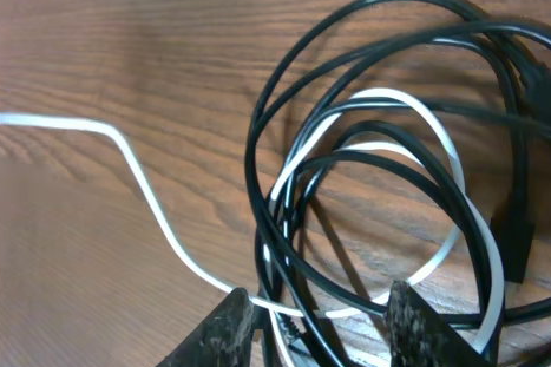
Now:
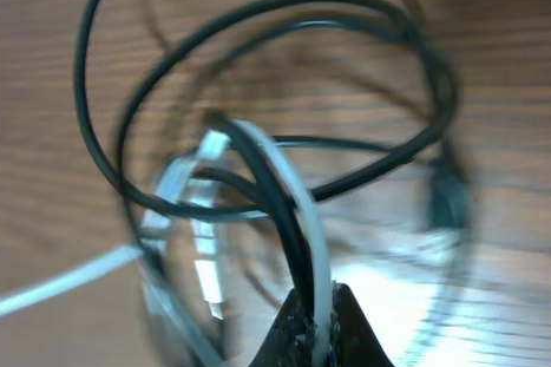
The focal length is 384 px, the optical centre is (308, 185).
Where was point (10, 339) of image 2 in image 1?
[78, 285]
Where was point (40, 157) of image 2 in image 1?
[169, 110]
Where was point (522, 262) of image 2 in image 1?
out of view
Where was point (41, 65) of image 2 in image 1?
[200, 27]
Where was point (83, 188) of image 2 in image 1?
[196, 144]
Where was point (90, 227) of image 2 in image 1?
[189, 184]
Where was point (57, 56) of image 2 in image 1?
[216, 19]
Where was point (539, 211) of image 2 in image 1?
out of view
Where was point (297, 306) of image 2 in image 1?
on the gripper
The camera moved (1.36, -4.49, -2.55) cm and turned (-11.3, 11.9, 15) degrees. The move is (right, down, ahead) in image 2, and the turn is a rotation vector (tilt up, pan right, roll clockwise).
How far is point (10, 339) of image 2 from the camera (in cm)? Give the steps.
Match in image 1: (78, 285)
Lens distortion: small
With the camera's turn undone = (78, 285) rotated by (11.3, -11.9, -15) degrees = (-1, 289)
Shift in y = 289 - 339 = -50 px
Pixels from centre = 289 - 185 = 104 px
Depth = (focal length · move down - pixels from centre · move ahead) / shift = (384 · (-4.49) - 104 · (-2.55)) / (-50) = (-1724.16 - (-265.2)) / (-50) = -1458.96 / (-50) = 29.2 cm
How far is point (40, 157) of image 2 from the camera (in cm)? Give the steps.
Match in image 1: (169, 110)
Lens distortion: small
With the camera's turn undone = (169, 110) rotated by (11.3, -11.9, -15) degrees = (31, 72)
Shift in y = 72 - 157 = -85 px
Pixels from centre = 72 - 185 = -113 px
Depth = (focal length · move down - pixels from centre · move ahead) / shift = (384 · (-4.49) - (-113) · (-2.55)) / (-85) = (-1724.16 - 288.15) / (-85) = -2012.31 / (-85) = 23.7 cm
